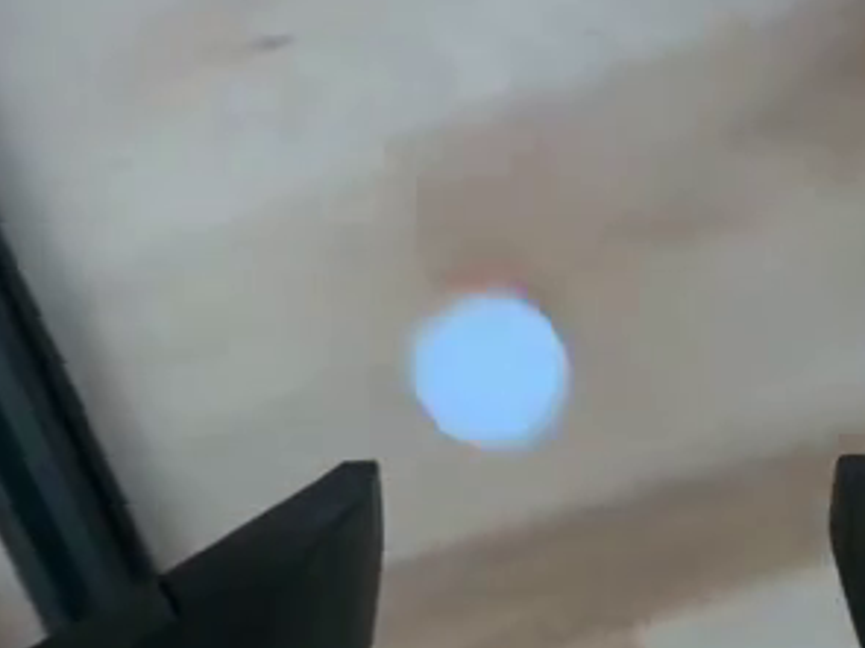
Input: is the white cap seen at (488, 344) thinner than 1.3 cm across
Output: No.
